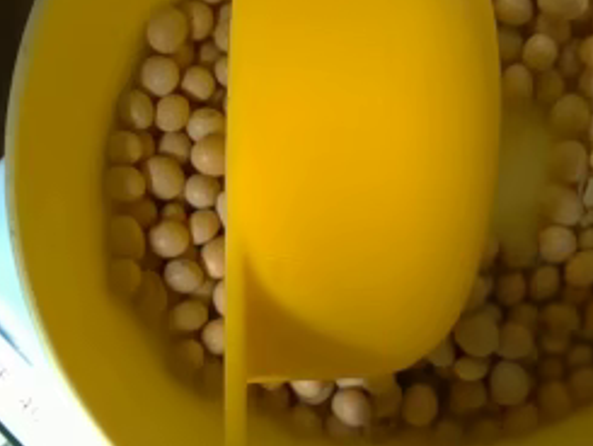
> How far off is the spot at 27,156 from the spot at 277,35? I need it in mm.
45
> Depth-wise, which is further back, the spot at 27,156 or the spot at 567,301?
spot at 567,301
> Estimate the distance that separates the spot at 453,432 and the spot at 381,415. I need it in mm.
14
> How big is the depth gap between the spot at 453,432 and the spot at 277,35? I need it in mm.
53
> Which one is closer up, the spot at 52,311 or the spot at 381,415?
spot at 52,311
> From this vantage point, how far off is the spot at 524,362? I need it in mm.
153
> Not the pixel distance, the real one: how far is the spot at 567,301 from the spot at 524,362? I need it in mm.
14
